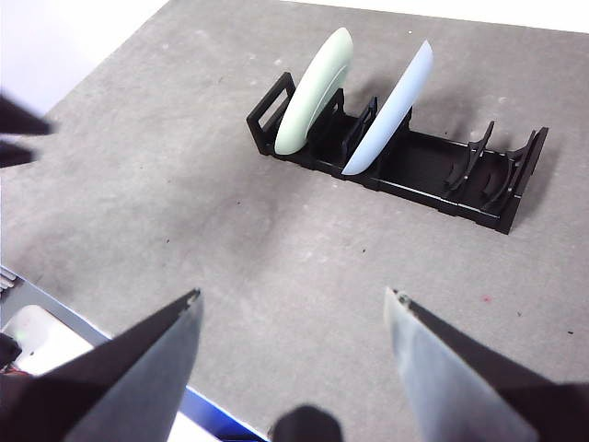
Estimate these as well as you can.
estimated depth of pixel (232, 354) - 519 mm
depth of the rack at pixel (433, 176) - 594 mm
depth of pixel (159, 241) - 640 mm
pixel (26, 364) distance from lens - 570 mm
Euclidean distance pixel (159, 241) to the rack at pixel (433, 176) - 420 mm
